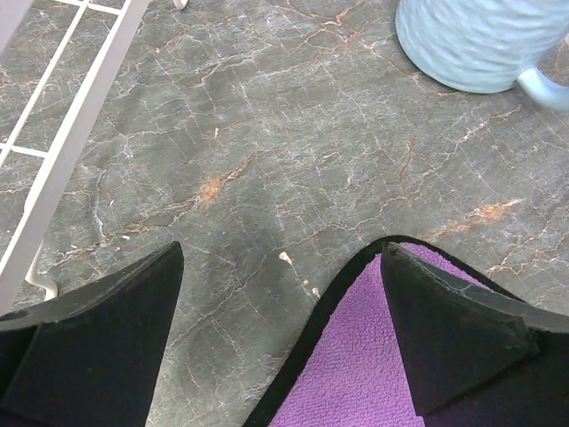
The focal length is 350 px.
| the light blue mug side-to-side offset from the fingertips | right by 11 centimetres |
| the purple cloth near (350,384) distance (gripper tips) | 7 centimetres |
| forward gap from the fingertips along the gripper's axis to the light blue mug | 12 centimetres |
